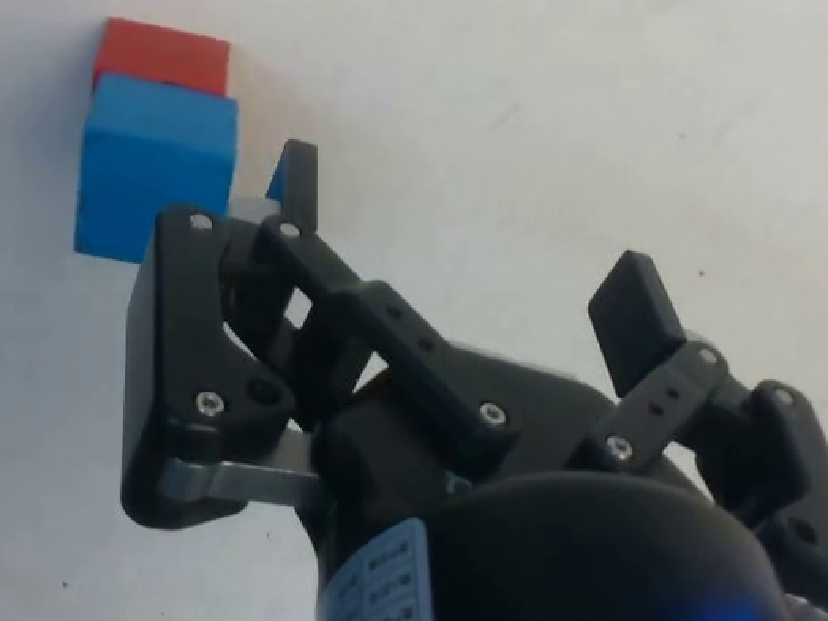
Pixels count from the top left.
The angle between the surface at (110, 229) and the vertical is 89°.
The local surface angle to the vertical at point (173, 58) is 1°.
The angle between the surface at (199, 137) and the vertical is 3°.
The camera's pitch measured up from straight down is 36°.
